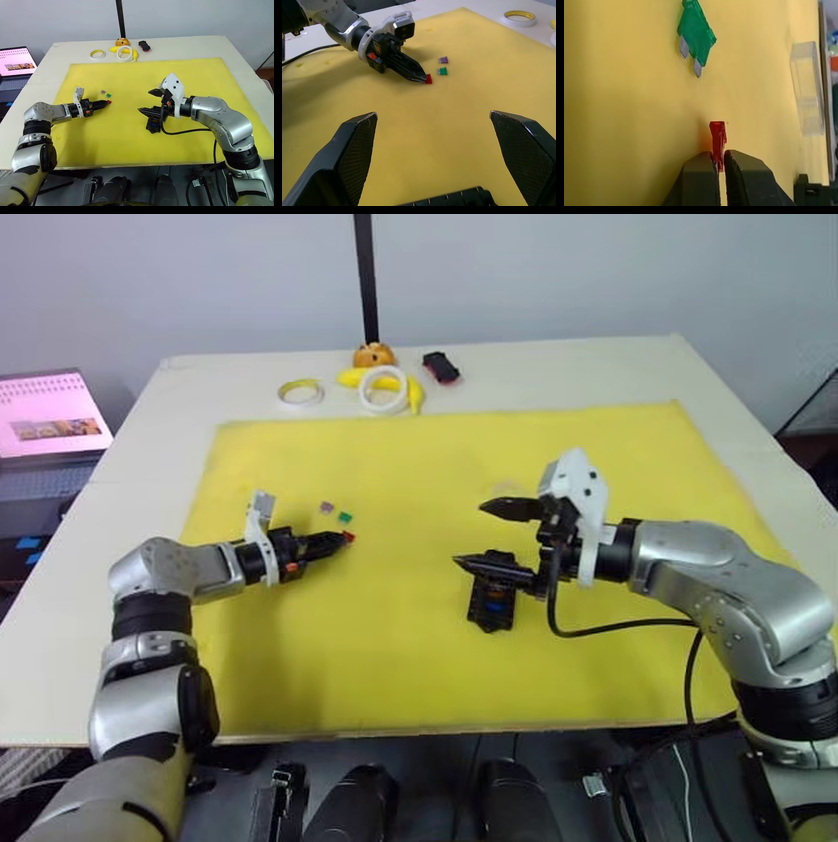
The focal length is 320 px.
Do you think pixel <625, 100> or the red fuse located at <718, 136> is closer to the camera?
pixel <625, 100>

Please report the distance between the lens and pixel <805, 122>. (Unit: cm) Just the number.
33.3

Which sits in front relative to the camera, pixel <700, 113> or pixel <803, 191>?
pixel <700, 113>

